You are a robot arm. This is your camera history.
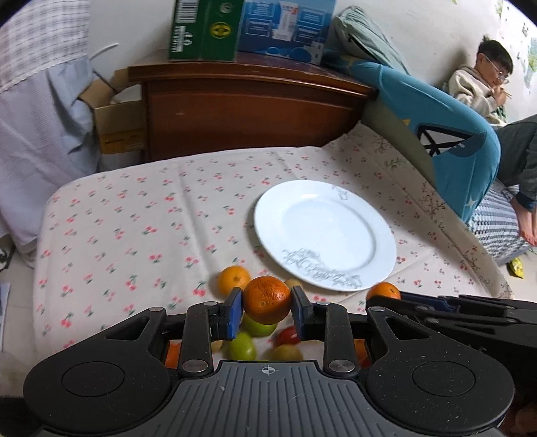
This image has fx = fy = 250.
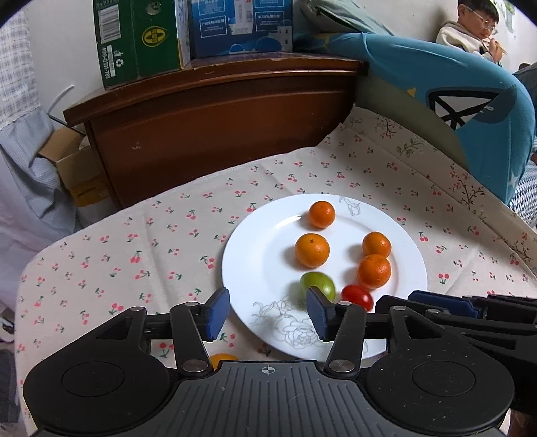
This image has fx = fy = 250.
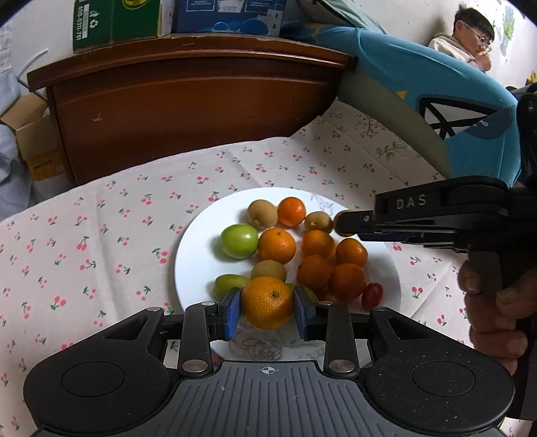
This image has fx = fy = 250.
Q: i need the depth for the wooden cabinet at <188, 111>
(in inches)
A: 12.3
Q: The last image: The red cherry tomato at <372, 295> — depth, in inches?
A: 7.5
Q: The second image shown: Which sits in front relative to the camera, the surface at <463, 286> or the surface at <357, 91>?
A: surface at <463, 286>
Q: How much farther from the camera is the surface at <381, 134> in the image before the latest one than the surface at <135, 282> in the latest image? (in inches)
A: 6.3
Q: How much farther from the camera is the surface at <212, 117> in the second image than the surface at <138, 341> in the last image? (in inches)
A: 10.9
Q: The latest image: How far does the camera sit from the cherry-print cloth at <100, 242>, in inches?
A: 8.1
